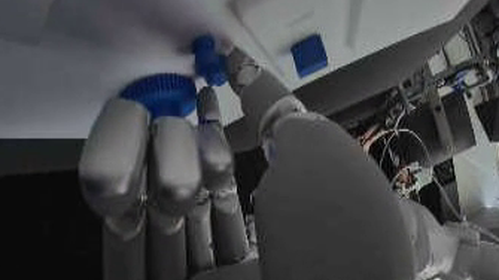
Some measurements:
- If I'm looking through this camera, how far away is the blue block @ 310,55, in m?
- Looks like 0.120 metres.
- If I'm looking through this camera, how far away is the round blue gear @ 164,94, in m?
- Looks like 0.116 metres.
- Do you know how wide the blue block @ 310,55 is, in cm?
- About 1.9 centimetres, judging by the image.
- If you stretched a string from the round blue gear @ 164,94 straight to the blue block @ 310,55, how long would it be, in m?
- The distance is about 0.093 metres.
